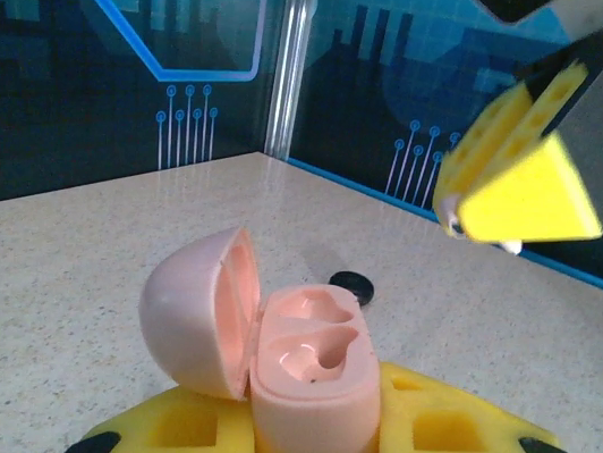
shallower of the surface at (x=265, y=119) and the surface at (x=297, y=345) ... the surface at (x=297, y=345)
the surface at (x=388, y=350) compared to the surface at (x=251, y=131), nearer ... the surface at (x=388, y=350)
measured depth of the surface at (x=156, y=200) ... 61.4 centimeters
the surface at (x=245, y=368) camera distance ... 7.1 centimeters
